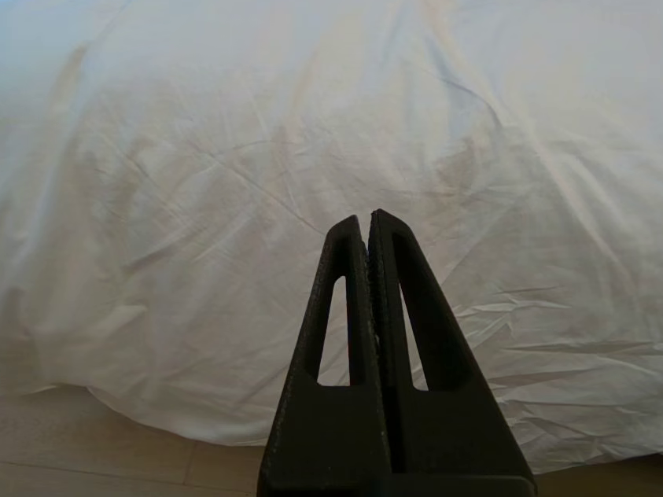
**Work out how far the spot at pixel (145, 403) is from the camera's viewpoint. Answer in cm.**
56.7 centimetres

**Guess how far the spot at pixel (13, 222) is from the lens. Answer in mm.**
459 millimetres

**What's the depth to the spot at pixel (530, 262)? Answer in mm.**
416 millimetres

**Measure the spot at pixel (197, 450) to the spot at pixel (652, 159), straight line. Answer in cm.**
68.9 centimetres

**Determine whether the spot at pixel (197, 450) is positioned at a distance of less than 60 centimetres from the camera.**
no

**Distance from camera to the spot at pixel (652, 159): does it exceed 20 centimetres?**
yes

